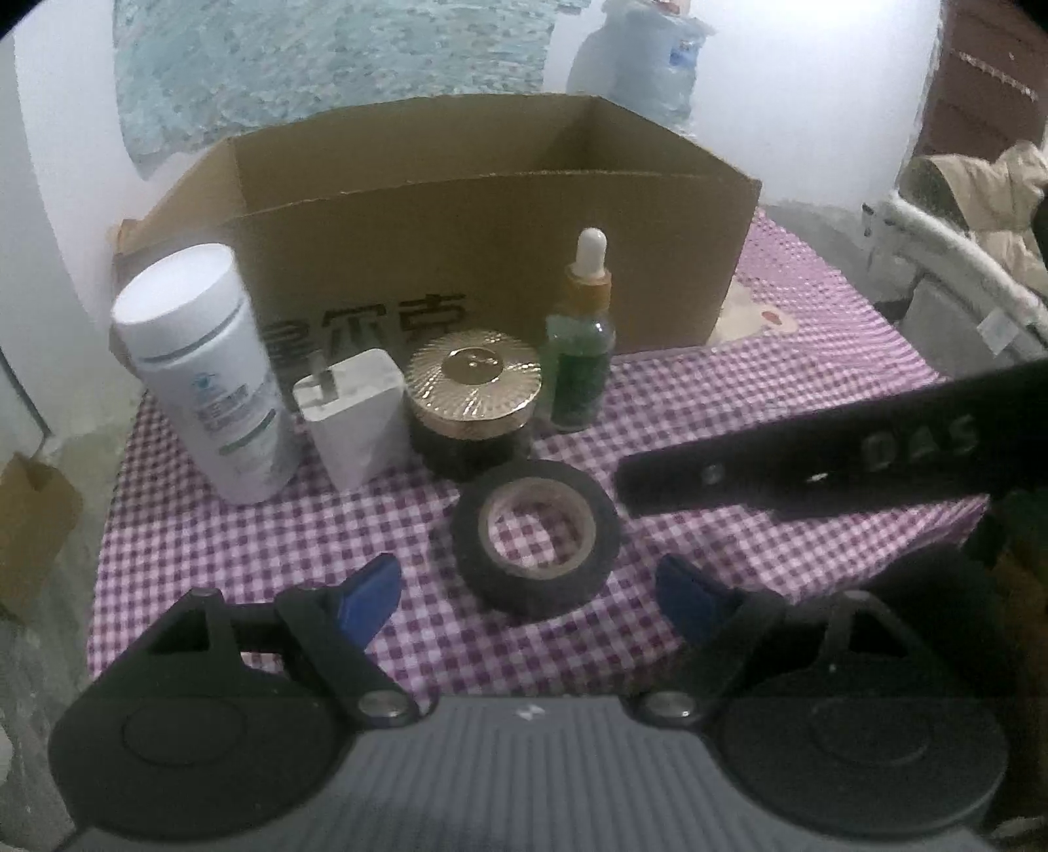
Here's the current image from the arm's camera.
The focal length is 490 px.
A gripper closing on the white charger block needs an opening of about 1.7 inches.
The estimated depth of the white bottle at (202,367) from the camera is 5.8 inches.
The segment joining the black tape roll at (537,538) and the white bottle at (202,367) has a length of 6.0 inches.
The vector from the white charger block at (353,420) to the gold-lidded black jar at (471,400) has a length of 2.0 inches.
